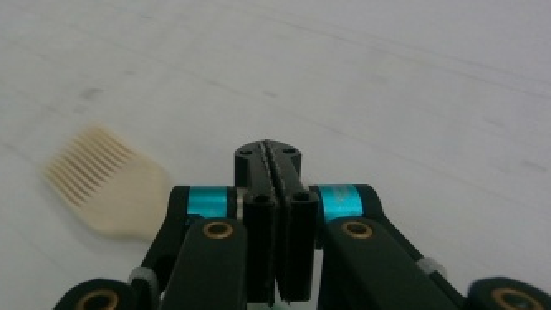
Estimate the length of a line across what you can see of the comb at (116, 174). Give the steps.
True size ≈ 3.4 cm
Endpoints: (85, 221), (134, 149)
Apparent size = √((134 − 85)² + (221 − 149)²) = 87 px
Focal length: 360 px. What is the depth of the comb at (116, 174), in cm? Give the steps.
Depth = focal length × true size ÷ apparent size = 360 × 3.4 ÷ 87 = 14.1 cm
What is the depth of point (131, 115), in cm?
15.7
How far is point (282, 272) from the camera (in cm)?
7.7
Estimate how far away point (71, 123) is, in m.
0.159
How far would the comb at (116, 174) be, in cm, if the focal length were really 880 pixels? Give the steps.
Depth = focal length × true size ÷ apparent size = 880 × 3.4 ÷ 87 = 34.4 cm
